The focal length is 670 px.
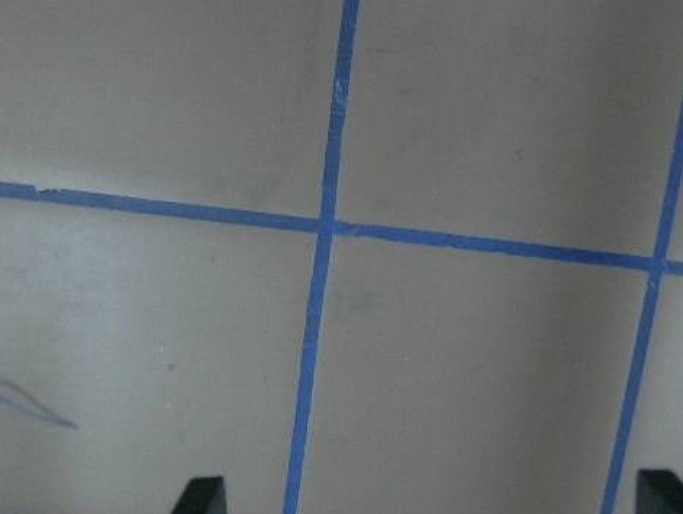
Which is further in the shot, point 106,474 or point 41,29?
point 106,474

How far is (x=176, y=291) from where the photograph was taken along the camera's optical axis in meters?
0.466

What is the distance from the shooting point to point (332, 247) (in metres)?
0.463

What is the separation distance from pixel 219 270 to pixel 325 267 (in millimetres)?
72

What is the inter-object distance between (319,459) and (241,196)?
19.6 centimetres

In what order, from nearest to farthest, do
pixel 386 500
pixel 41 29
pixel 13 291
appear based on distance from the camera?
pixel 41 29 < pixel 13 291 < pixel 386 500

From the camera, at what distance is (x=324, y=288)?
0.468m

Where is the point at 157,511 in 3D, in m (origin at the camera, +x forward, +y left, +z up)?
(0.495, 0.132, -0.183)

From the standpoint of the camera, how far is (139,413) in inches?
18.93

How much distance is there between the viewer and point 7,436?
48.1 cm

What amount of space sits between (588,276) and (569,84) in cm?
13.4

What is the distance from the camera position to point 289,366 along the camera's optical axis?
0.478 m

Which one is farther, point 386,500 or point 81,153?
point 386,500

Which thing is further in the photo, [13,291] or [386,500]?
[386,500]

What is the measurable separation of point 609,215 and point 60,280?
1.243ft

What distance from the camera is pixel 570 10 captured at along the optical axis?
438mm

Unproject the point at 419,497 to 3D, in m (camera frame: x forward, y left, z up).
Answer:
(0.499, -0.058, -0.177)

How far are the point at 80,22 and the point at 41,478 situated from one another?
312 mm

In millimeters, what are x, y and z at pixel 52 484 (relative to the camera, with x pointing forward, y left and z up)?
(488, 203, -160)

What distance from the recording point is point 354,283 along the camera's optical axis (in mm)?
468

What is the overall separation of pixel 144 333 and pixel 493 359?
0.804ft

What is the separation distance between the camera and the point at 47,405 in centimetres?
47.8

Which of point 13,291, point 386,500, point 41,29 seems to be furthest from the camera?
point 386,500
